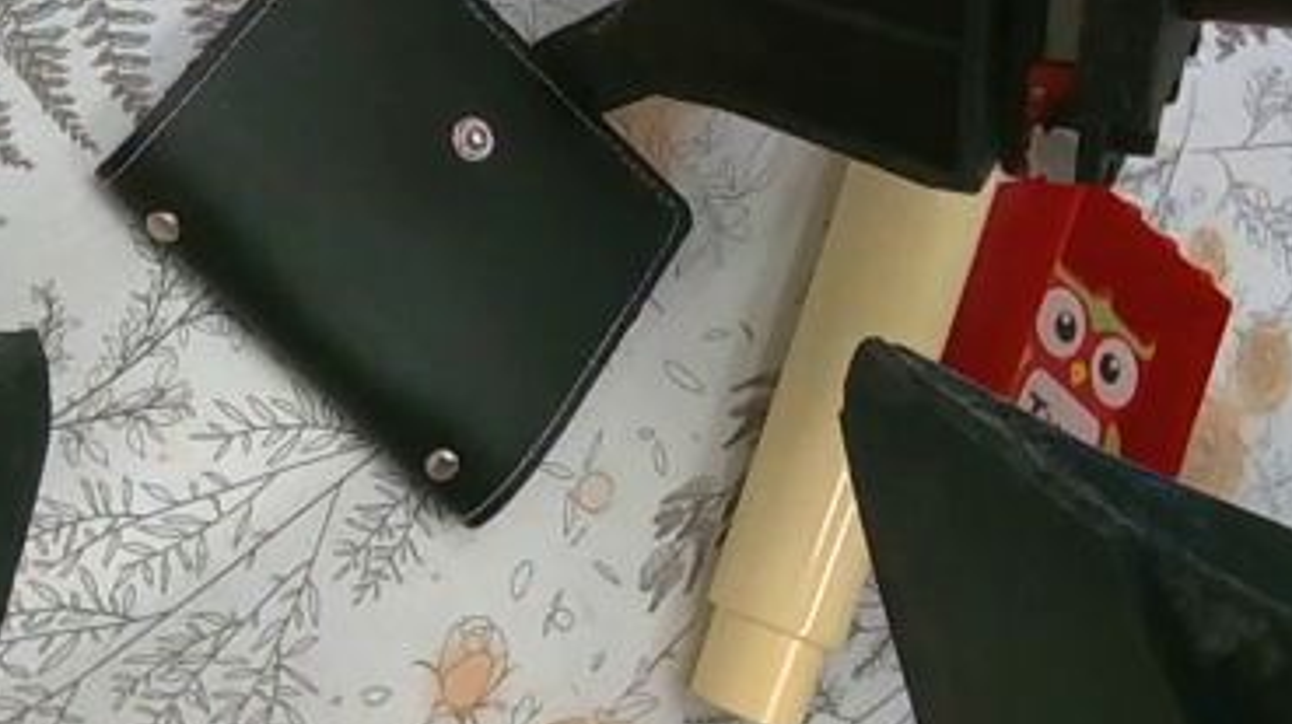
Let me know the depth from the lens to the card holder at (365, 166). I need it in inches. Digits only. 10.6
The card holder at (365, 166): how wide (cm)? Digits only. 10.3
